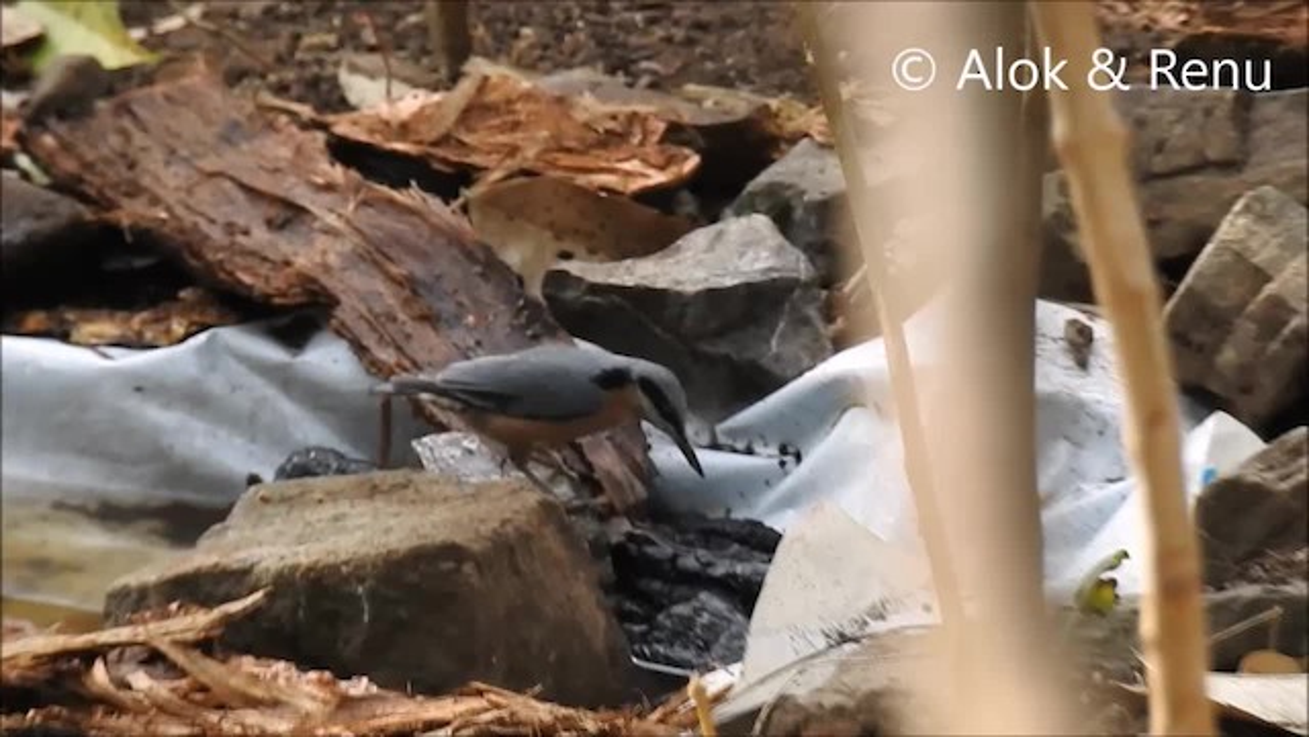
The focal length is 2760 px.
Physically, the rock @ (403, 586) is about 6 in in length.
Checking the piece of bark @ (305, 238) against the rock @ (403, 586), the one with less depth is the rock.
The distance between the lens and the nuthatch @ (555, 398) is 39 in.
